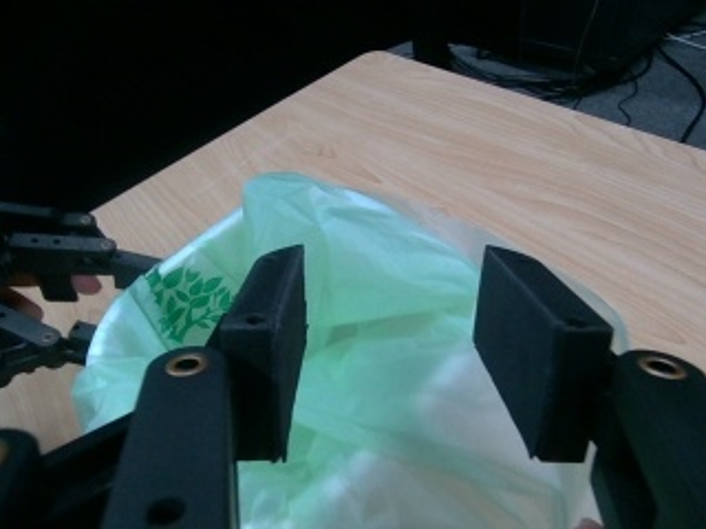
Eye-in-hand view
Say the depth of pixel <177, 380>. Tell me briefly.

Close to 6.4 cm.

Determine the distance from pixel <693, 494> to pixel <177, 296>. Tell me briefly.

Roughly 19.0 cm.

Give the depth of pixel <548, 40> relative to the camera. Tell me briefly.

About 151.6 cm from the camera.

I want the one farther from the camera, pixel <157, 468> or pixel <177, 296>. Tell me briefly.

Pixel <177, 296> lies farther out.

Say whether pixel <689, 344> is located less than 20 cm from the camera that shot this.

no

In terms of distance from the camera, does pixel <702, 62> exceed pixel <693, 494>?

yes

